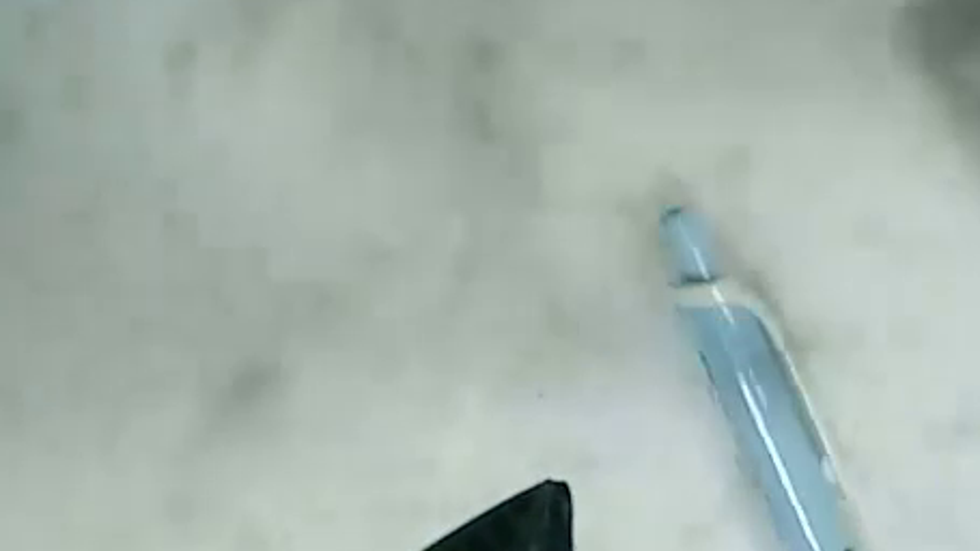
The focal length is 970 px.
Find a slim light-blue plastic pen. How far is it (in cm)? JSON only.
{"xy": [785, 418], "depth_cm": 17.1}
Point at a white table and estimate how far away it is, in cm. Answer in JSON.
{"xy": [248, 192], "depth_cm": 15.5}
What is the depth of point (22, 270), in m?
0.158
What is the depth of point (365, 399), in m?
0.168
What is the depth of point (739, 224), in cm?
15.9
